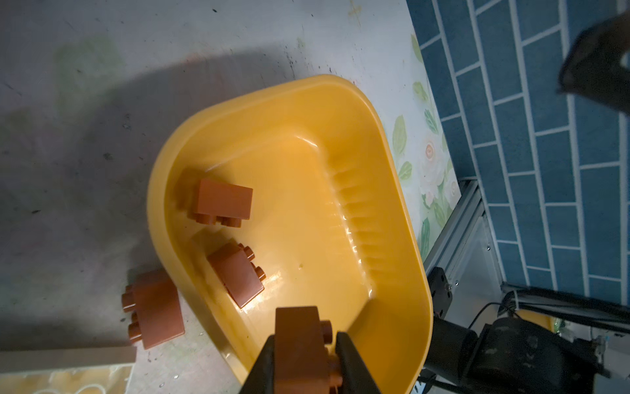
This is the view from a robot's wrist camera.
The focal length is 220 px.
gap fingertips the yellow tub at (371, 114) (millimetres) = 133
